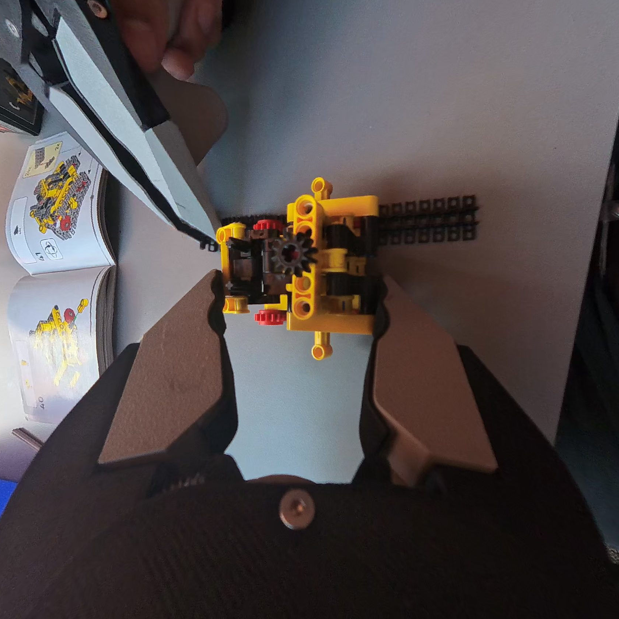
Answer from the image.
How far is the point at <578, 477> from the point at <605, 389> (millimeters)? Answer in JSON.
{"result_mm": 76}

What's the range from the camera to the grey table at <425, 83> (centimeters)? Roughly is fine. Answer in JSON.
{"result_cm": 15}

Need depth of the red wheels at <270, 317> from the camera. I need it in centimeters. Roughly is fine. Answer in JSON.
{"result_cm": 14}

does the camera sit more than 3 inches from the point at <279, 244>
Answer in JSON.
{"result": true}

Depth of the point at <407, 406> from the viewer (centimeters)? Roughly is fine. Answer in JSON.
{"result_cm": 7}

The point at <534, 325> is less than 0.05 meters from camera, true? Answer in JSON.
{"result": false}

